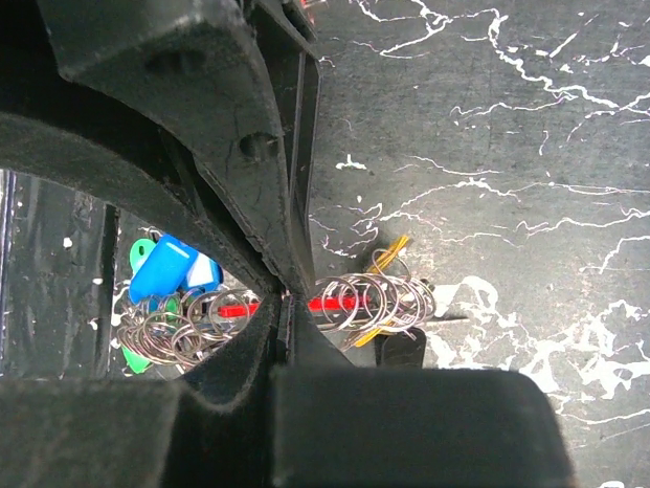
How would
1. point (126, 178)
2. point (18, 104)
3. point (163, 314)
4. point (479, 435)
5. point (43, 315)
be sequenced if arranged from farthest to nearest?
point (43, 315) → point (163, 314) → point (126, 178) → point (18, 104) → point (479, 435)

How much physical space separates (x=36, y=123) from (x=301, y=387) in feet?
0.198

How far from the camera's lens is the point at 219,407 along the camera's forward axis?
4.2cm

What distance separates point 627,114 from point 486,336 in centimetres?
13.7

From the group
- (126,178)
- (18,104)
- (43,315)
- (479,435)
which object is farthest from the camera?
(43,315)

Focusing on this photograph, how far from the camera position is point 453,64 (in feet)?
0.813

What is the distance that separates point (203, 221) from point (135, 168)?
0.026m

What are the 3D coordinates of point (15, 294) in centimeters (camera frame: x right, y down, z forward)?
(-18.8, 3.1, 26.5)

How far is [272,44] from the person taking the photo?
0.103m

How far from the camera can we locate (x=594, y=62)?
0.797 feet

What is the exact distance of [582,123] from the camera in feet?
0.797

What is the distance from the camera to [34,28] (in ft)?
0.207

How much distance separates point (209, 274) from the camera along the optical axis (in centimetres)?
24.4

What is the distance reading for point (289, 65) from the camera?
121 millimetres

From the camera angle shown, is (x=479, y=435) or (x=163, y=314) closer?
(x=479, y=435)

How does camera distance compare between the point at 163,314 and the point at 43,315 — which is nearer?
the point at 163,314

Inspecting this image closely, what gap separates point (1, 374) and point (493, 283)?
0.293 metres

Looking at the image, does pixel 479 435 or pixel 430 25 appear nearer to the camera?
pixel 479 435

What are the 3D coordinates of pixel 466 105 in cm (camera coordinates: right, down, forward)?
(7.5, -7.4, 24.7)

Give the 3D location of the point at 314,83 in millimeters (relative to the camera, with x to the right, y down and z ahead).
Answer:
(-4, -53, 150)

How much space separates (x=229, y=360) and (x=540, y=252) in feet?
0.676

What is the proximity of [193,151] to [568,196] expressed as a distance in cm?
21.9

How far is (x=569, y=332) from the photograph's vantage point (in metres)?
0.242
